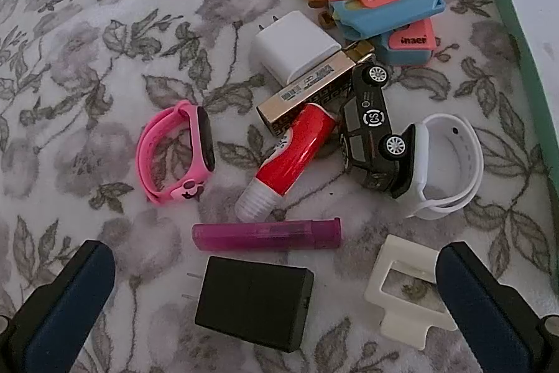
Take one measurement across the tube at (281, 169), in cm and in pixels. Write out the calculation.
Physical span ~ 7.5 cm
Edges: (244, 221), (324, 110)
Span in pixels = sqrt((324 - 244)**2 + (221 - 110)**2) = 137 px
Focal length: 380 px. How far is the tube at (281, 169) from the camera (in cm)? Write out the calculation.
Distance from the camera = focal length * physical span / span in pixels = 380 * 7.5 / 137 = 20.8 cm
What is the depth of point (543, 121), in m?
0.184
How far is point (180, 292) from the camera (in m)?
0.204
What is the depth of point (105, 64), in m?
0.296
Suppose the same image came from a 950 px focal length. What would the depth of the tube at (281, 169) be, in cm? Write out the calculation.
Distance from the camera = focal length * physical span / span in pixels = 950 * 7.5 / 137 = 52.0 cm
